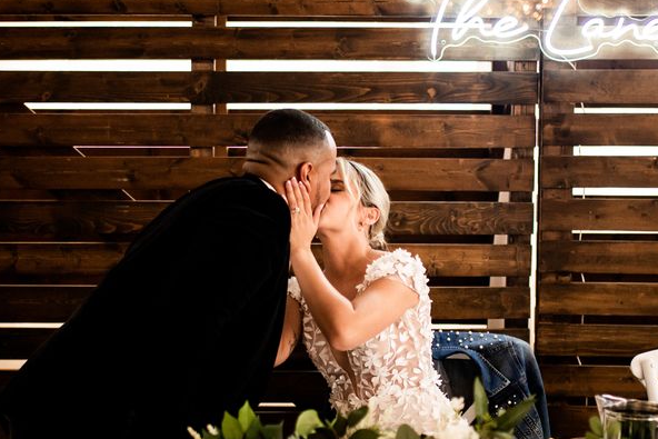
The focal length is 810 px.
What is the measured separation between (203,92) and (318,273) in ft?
3.88

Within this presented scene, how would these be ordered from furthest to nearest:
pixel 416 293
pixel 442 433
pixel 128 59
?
pixel 128 59 → pixel 416 293 → pixel 442 433

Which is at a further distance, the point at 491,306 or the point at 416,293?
the point at 491,306

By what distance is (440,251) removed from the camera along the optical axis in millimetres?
3218

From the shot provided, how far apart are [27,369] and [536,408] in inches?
72.9

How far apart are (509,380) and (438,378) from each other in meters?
0.29

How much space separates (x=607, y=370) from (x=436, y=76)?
1.36 meters

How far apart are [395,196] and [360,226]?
22.2 inches

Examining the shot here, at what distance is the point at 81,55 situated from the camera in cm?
320

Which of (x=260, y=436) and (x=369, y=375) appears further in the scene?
(x=369, y=375)

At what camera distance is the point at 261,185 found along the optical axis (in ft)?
5.98

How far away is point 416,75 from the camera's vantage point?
3241mm

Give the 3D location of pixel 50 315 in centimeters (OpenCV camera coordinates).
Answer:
(-112, 38, 319)

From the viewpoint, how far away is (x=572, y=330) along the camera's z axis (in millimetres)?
3266

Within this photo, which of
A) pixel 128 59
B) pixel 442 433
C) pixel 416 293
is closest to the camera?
pixel 442 433

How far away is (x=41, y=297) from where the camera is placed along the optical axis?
10.4 feet

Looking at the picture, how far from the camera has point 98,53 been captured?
319 centimetres

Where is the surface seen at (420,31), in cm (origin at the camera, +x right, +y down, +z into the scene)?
(35, -73, 323)

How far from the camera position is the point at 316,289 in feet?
7.64

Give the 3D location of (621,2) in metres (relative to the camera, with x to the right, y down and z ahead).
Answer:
(1.14, -0.84, 3.27)

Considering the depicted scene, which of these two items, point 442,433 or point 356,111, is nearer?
point 442,433

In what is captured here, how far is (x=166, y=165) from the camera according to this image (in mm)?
3184

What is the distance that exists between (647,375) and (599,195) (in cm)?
104
